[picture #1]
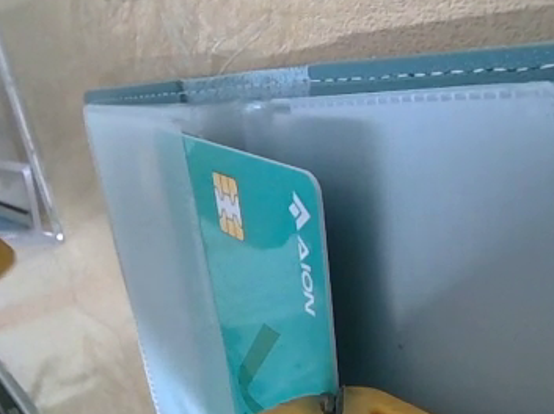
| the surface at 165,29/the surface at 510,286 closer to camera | The surface at 510,286. |
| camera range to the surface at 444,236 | 8 cm. |
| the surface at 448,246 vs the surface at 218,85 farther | The surface at 218,85. |
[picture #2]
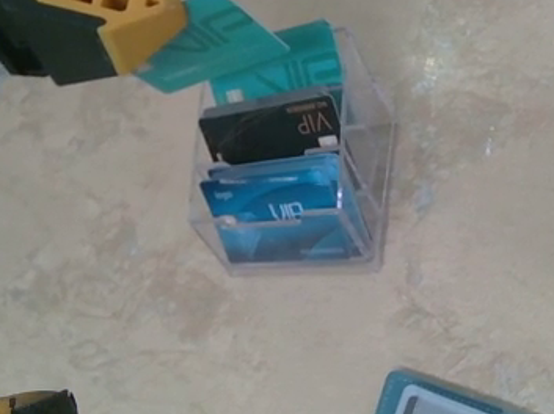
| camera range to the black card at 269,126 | 34 cm. |
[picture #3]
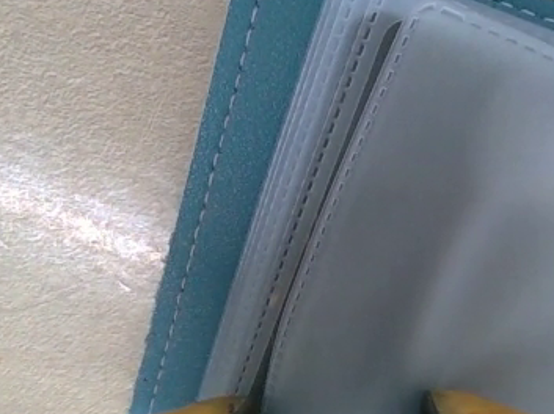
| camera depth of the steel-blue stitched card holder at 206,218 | 9 cm. |
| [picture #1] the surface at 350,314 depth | 10 cm. |
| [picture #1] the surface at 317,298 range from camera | 9 cm. |
